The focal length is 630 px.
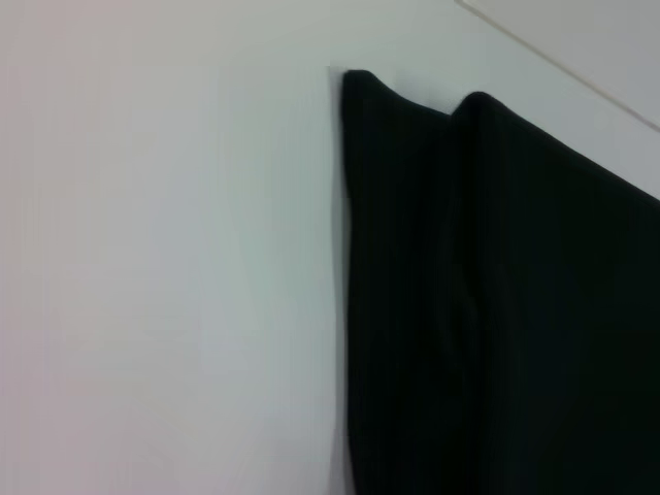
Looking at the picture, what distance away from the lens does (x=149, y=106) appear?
0.670 ft

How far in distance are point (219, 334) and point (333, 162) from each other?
8.8 centimetres

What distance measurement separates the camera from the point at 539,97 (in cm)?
35.3

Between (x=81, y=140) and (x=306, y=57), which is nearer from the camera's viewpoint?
(x=81, y=140)

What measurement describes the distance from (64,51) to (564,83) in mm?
290

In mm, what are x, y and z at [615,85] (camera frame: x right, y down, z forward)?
(192, -109, 417)

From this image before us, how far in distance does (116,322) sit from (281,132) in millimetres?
96

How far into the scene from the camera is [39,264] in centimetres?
16.8

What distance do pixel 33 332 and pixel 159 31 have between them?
0.11 meters

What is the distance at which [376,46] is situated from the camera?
0.28 meters

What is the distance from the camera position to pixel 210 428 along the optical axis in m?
0.18

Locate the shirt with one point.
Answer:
(495, 310)

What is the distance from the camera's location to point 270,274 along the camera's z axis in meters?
0.21

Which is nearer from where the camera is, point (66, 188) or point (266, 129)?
point (66, 188)

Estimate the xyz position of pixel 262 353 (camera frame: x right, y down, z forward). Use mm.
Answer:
(-19, 32, 197)

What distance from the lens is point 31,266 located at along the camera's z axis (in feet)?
0.55

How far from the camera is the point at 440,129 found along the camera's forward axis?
28.2 centimetres
